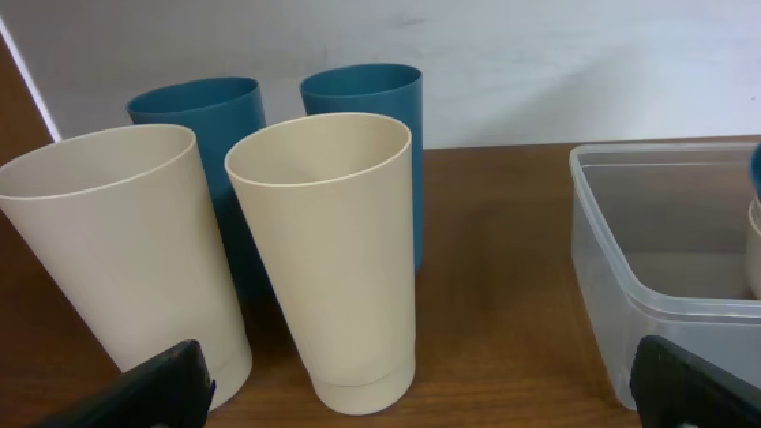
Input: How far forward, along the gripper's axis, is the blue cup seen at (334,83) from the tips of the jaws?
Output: Along where the gripper points, the separation between its tips and the blue cup seen at (334,83) is 10.8 inches.
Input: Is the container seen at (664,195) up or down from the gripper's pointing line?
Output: In the gripper's frame, the vertical direction toward the container seen at (664,195) is down.
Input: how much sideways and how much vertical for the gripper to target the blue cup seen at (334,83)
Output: The horizontal and vertical correction to target the blue cup seen at (334,83) is 2.7 inches left and 0.3 inches up.
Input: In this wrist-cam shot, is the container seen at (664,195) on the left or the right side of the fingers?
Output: With respect to the fingers, the container seen at (664,195) is located on the right.
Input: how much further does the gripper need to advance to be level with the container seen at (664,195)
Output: To be level with the container seen at (664,195), the gripper must still advance 10.2 inches.
